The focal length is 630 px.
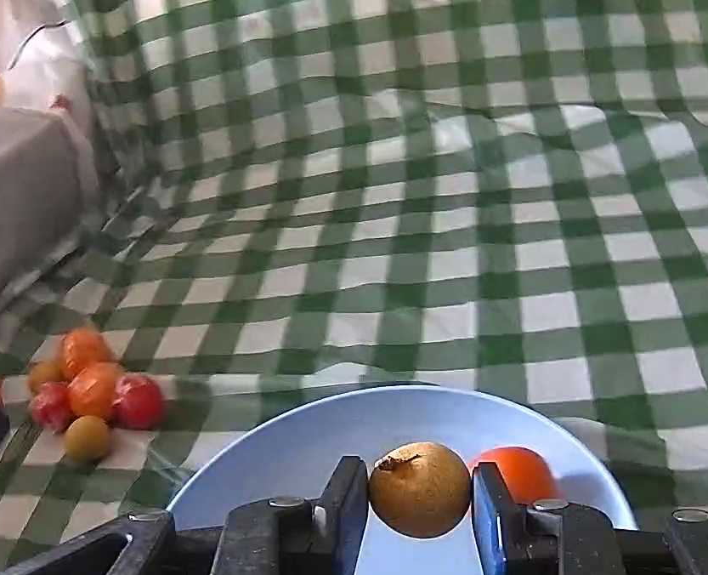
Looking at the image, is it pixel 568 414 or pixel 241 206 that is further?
pixel 241 206

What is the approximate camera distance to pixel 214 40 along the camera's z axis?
644mm

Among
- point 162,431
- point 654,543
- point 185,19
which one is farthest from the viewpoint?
point 185,19

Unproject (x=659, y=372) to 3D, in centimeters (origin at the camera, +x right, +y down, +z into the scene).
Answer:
(16.2, 4.4, 31.0)

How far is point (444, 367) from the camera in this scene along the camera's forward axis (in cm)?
35.8

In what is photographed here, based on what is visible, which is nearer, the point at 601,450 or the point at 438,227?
the point at 601,450

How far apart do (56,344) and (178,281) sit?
0.112 m

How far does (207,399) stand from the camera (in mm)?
375

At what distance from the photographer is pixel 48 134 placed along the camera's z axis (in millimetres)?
545

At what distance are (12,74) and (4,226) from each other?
0.278m

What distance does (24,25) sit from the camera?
0.691m

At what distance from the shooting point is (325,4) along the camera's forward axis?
61.3cm

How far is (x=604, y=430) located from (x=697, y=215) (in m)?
0.223

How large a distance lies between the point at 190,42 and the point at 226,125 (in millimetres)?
107

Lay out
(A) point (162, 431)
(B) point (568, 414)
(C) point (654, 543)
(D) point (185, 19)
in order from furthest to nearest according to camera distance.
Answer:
(D) point (185, 19), (A) point (162, 431), (B) point (568, 414), (C) point (654, 543)

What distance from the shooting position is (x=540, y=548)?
90 mm

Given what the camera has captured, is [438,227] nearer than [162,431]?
No

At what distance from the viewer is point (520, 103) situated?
580mm

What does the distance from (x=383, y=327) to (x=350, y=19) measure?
0.367m

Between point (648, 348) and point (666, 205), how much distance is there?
0.160 meters

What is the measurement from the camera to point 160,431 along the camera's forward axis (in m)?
0.360

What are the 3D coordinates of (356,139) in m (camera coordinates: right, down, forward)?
(0.001, -0.141, 0.600)

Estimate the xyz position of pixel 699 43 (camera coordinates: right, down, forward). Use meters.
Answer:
(0.331, -0.246, 0.527)
